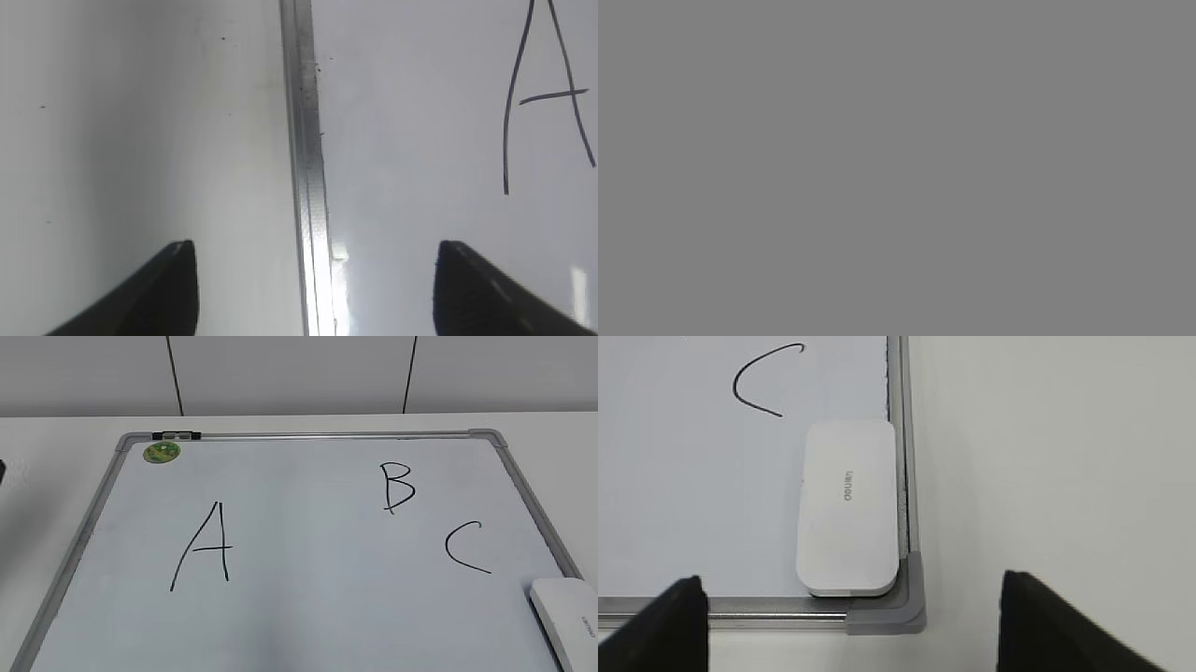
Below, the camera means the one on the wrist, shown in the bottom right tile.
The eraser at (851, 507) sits twenty-three centimetres from the gripper's fingertips.
